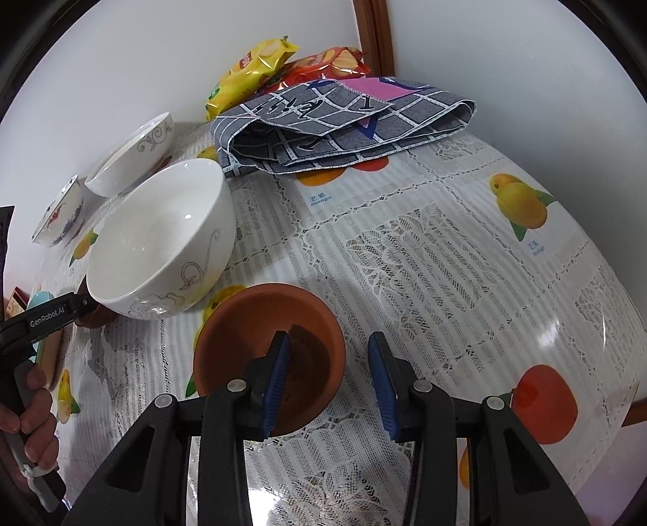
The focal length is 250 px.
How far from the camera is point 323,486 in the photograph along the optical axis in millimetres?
87

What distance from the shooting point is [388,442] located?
0.096m

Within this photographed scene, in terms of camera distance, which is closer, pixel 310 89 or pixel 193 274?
pixel 193 274

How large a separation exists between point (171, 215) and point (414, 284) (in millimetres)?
183

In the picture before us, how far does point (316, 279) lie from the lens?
15.0cm

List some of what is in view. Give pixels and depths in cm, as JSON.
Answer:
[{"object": "white bowl", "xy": [162, 239], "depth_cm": 16.8}]

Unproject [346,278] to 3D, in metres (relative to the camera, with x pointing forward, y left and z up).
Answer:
(0.147, -0.011, -0.001)

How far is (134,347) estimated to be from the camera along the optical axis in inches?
5.63

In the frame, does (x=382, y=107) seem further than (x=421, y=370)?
Yes

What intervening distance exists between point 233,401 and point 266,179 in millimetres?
190

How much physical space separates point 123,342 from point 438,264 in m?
0.241

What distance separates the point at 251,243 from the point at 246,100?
30.7cm

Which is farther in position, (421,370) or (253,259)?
(253,259)

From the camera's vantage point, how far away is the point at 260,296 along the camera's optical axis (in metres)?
0.117

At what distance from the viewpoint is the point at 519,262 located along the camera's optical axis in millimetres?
131

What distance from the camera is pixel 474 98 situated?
280mm

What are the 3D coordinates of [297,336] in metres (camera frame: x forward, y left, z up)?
(0.118, 0.015, -0.029)

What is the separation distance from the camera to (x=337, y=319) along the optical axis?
134 millimetres
